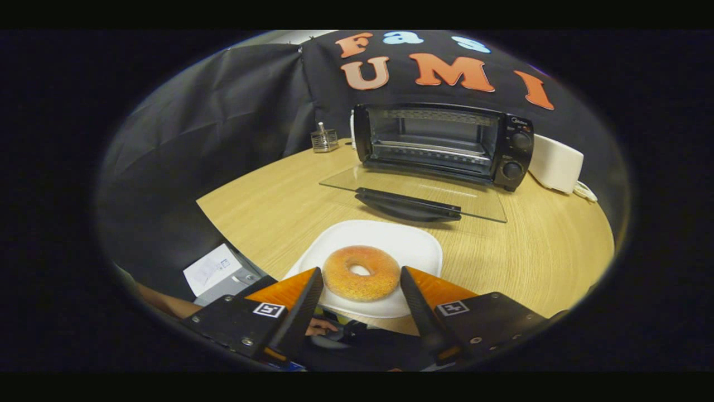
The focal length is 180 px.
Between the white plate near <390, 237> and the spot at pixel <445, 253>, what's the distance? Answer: 0.071 metres
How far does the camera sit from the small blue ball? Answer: I don't see any small blue ball in this image.
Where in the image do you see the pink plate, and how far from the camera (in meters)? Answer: I don't see a pink plate.
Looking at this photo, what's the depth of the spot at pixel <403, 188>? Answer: 0.345 metres
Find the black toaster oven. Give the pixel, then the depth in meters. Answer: <446, 142>, 0.436 metres
